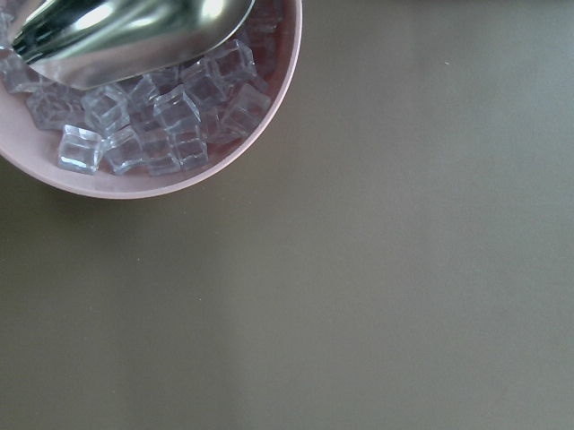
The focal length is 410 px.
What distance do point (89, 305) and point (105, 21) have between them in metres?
0.21

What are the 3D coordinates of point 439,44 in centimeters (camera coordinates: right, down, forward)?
(11.8, -13.3, 32.4)

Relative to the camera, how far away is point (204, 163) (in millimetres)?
278

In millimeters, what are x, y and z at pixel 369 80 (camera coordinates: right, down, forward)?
(63, -105, 324)

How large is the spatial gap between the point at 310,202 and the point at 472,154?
13.3 cm

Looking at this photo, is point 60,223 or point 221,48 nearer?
point 221,48

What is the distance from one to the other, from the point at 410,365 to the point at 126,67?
30.0 cm

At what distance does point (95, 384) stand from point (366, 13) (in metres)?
0.36

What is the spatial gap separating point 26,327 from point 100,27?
240 mm

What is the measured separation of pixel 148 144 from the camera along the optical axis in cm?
27.3

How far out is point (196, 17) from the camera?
0.744 feet

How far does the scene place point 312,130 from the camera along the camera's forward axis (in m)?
0.33

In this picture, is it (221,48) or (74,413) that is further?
(74,413)

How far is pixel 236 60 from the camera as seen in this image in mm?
258

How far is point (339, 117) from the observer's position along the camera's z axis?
0.33 m

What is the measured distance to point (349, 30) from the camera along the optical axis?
32.2 cm

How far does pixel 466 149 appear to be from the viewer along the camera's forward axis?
0.33 m

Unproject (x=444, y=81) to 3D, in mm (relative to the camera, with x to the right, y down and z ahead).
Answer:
(123, -104, 325)

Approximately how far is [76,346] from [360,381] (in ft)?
0.75

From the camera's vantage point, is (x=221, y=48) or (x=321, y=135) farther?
(x=321, y=135)

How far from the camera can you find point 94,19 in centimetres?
23.1
